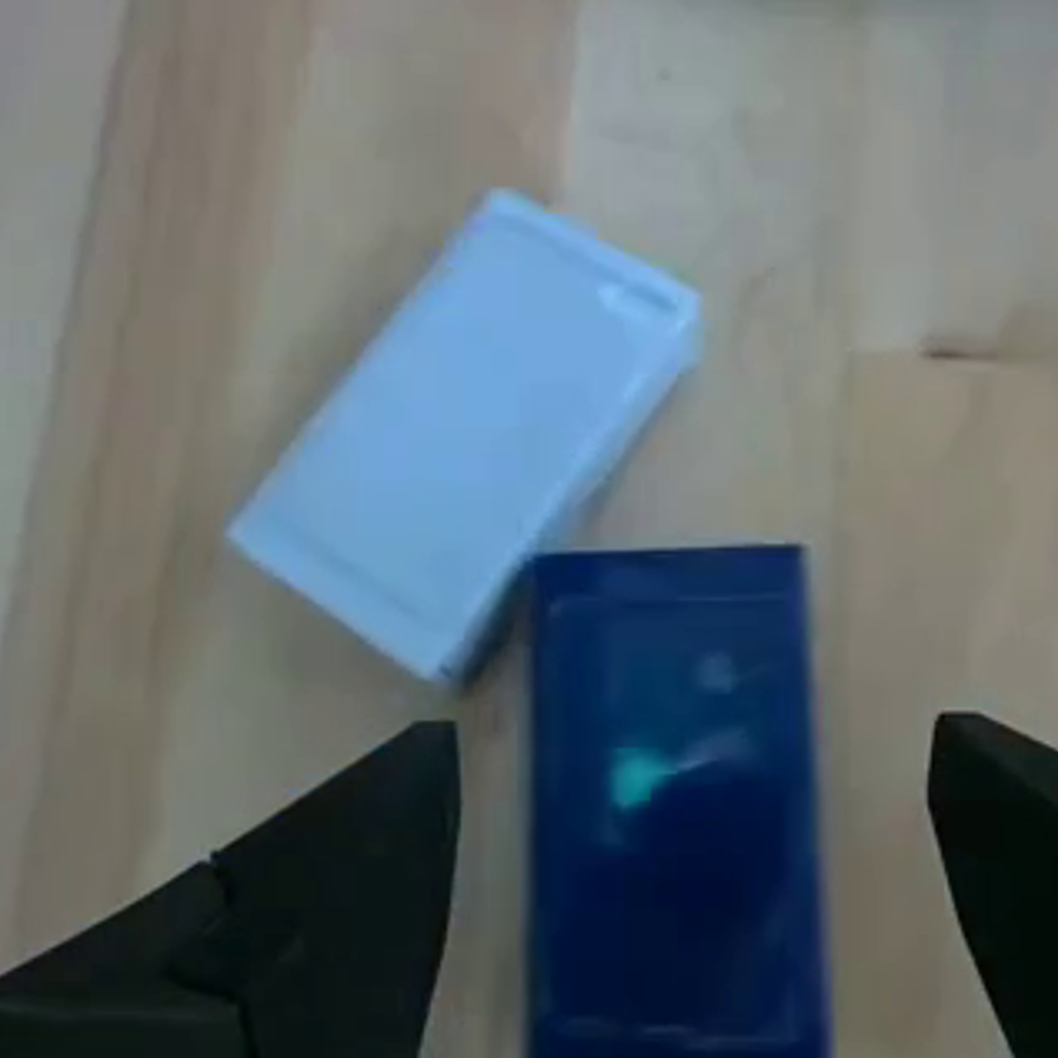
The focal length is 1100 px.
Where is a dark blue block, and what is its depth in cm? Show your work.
Position in the image: (672, 902)
Edge pixels: (535, 814), (816, 814)
Apparent span = 816 - 535 = 281 px
Real span ≈ 3.2 cm
Distance from the camera = focal length · real span / apparent span = 1100 · 3.2 / 281 = 12.5 cm
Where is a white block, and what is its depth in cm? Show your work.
Position in the image: (495, 402)
Edge pixels: (335, 617), (604, 247)
Apparent span = √((604 - 335)² + (617 - 247)²) = 457 px
Real span ≈ 6.1 cm
Distance from the camera = focal length · real span / apparent span = 1100 · 6.1 / 457 = 14.7 cm
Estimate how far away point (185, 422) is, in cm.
16.3
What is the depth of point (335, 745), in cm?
14.9
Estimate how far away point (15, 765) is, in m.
0.151
